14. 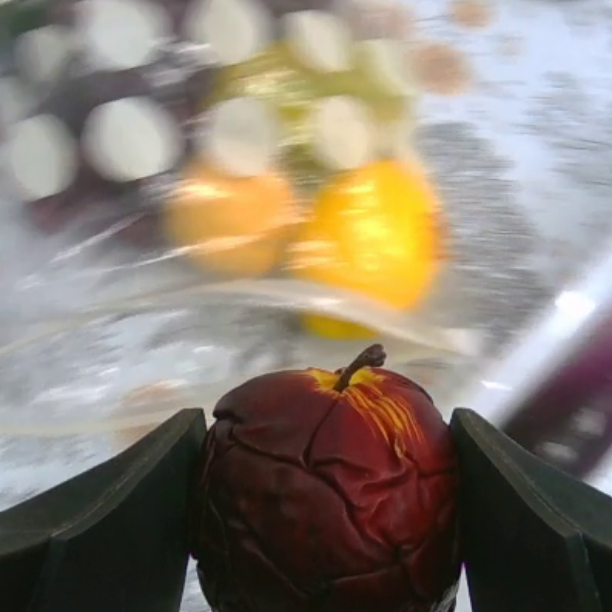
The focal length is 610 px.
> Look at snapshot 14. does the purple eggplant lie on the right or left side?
right
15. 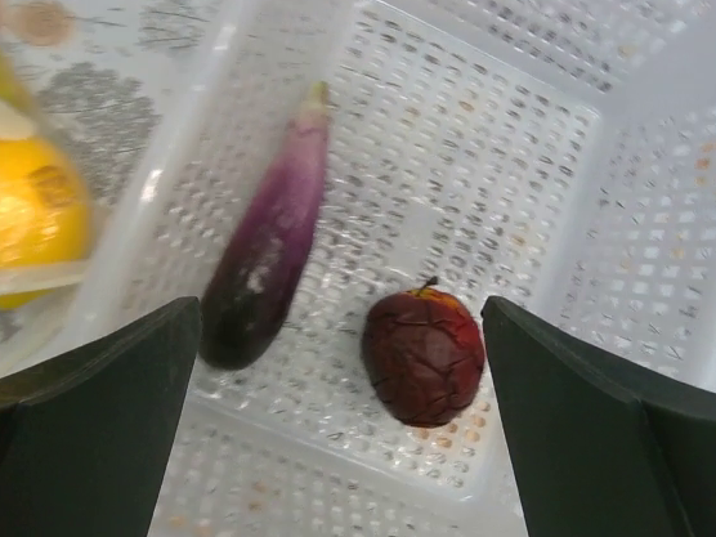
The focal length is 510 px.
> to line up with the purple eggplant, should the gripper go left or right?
left
